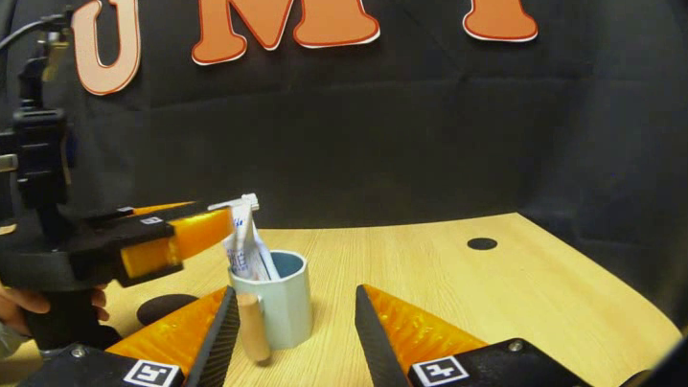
Which object lies further away from the lens, the pale cup at (x=284, y=298) or the spot at (x=210, y=67)?
The spot at (x=210, y=67).

The spot at (x=255, y=139) is how far from the spot at (x=398, y=315)? No need to be exact.
47 centimeters.

Which is farther out, the spot at (x=398, y=315) or the spot at (x=541, y=84)?
The spot at (x=541, y=84).

How far into the scene is the spot at (x=255, y=139), counting from the camera? No need to be exact.
53 centimeters.

What's the depth to the spot at (x=491, y=208)? No need to be exact.
55 centimeters.

The spot at (x=442, y=131) closer than 100 centimeters to the lens? Answer yes or no.
Yes.

Please tell me the depth of the spot at (x=507, y=105) as seen from the camera. No need to be exact.
46 centimeters.

